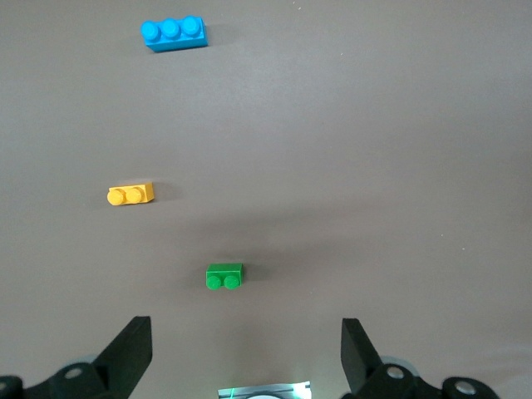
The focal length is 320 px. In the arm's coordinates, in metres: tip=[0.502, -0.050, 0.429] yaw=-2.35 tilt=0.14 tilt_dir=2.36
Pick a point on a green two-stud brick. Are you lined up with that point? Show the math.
Green two-stud brick: at (226, 274)
Where the gripper would land: (262, 182)
Offset right in the image ≈ -0.068 m
Offset up in the image ≈ -0.156 m
Image right, in the arm's axes = (cos(yaw), sin(yaw)) = (cos(-2.35), sin(-2.35)) = (-0.703, -0.711)
Image up, in the arm's axes = (-sin(yaw), cos(yaw)) = (0.711, -0.703)
Move = offset right × image right + offset up × image up = -0.068 × (-0.703, -0.711) + (-0.156) × (0.711, -0.703) = (-0.063, 0.158) m
Goal = tip + move = (0.502, -0.050) + (-0.063, 0.158) = (0.439, 0.108) m
Distance to move = √((-0.063)² + 0.158²) = 0.170 m
Lined up (within 0.02 m)? 0.170 ≥ 0.02, so no
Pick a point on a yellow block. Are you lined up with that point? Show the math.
Yellow block: at (139, 193)
Where the gripper would land: (262, 182)
Offset right in the image ≈ -0.206 m
Offset up in the image ≈ -0.004 m
Image right, in the arm's axes = (cos(yaw), sin(yaw)) = (cos(-2.35), sin(-2.35)) = (-0.703, -0.711)
Image up, in the arm's axes = (-sin(yaw), cos(yaw)) = (0.711, -0.703)
Move = offset right × image right + offset up × image up = -0.206 × (-0.703, -0.711) + (-0.004) × (0.711, -0.703) = (0.142, 0.149) m
Goal = tip + move = (0.502, -0.050) + (0.142, 0.149) = (0.644, 0.099) m
Distance to move = √(0.142² + 0.149²) = 0.206 m
Lined up (within 0.02 m)? 0.206 ≥ 0.02, so no
